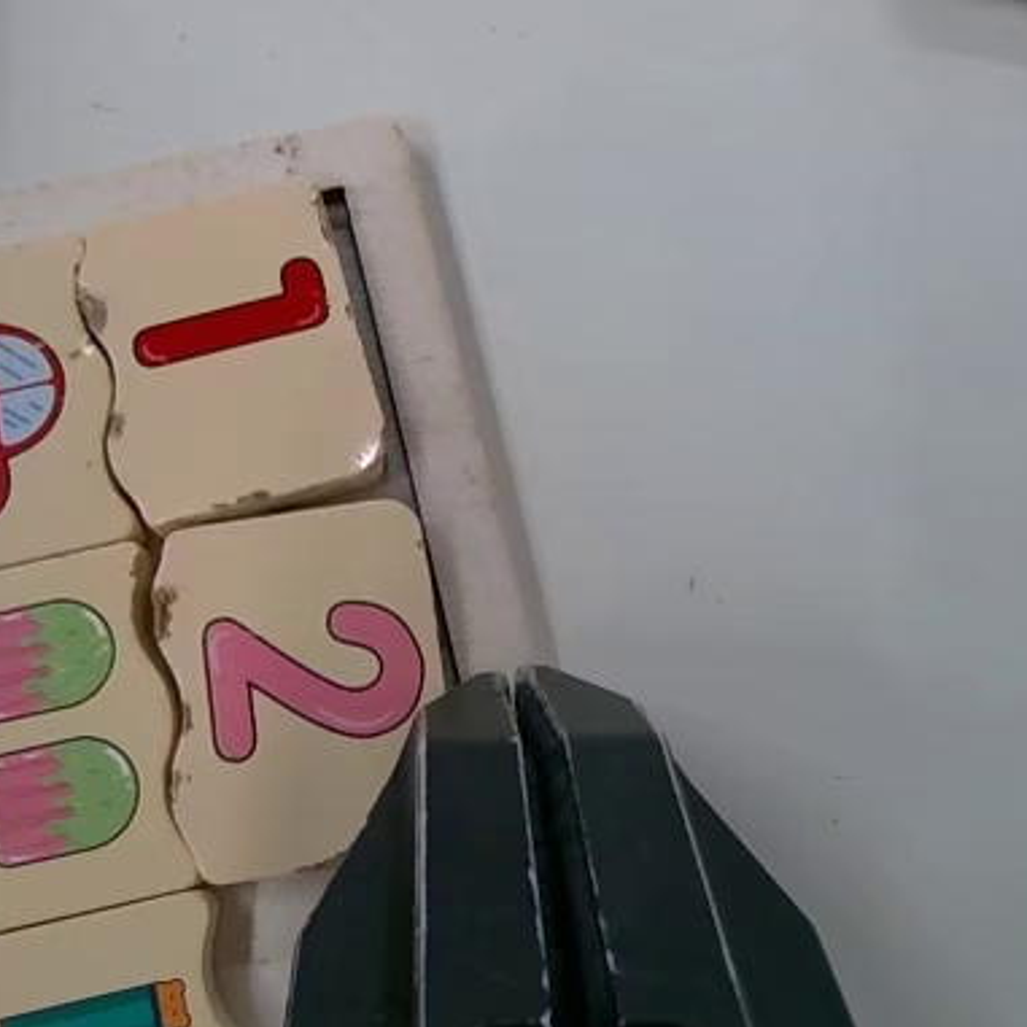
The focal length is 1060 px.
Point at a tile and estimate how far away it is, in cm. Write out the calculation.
Pixel: (222, 316)
Edge pixels: (116, 385), (354, 327)
Apparent size = sqrt((354 - 116)**2 + (385 - 327)**2) = 245 px
Actual size ~ 2.6 cm
Distance = focal length * actual size / apparent size = 1060 * 2.6 / 245 = 11.2 cm
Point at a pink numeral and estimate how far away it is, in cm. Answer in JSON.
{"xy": [243, 667], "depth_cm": 10.7}
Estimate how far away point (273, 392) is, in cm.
11.1
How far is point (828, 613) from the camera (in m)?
0.11
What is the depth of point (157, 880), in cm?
10.3
